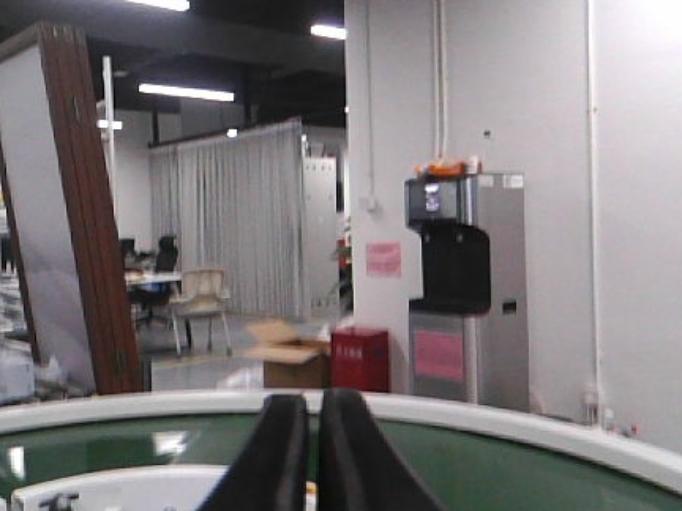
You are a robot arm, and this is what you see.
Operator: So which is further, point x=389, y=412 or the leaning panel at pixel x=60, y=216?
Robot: The leaning panel at pixel x=60, y=216.
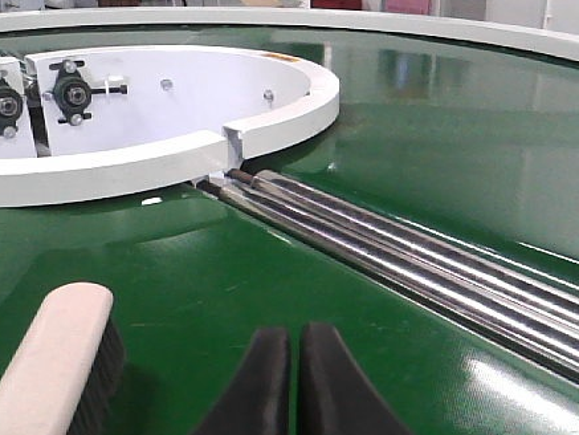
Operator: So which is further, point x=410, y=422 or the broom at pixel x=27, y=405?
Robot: Point x=410, y=422.
